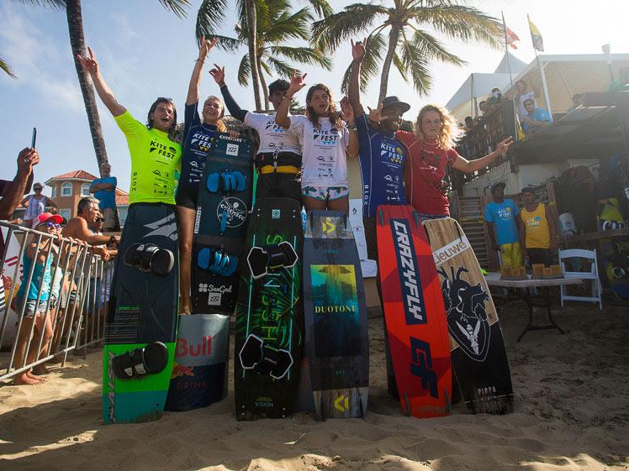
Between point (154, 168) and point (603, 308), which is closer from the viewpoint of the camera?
point (154, 168)

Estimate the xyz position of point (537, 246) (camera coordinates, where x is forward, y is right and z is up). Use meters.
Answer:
(6.03, 3.64, -0.18)

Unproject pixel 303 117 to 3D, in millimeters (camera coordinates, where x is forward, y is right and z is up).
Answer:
(3150, -91, 1007)

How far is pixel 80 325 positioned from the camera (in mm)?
4083

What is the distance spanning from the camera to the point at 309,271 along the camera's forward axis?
8.77 feet

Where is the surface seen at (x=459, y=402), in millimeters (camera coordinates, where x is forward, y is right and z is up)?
(2676, 1049, -1212)

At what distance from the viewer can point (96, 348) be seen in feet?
15.6

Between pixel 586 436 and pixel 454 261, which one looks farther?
pixel 454 261

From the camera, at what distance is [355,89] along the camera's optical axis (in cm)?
300

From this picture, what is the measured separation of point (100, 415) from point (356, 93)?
3.06m

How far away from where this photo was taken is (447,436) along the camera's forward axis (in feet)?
6.66

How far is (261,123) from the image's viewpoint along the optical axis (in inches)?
128

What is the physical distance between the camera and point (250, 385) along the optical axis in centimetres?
243

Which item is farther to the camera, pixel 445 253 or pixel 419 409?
pixel 445 253

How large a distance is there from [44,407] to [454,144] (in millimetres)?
4196

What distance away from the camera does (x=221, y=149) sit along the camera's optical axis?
338 cm

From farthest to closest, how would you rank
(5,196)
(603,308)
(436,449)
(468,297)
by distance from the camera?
(603,308), (468,297), (5,196), (436,449)

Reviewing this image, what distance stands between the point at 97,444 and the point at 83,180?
1438 inches

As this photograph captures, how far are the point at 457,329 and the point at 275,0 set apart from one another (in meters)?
13.7

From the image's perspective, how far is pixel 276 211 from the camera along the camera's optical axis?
2.92m

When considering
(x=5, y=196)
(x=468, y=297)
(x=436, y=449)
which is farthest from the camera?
(x=468, y=297)

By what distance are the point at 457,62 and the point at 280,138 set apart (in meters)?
12.6

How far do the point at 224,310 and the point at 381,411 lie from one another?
143 cm
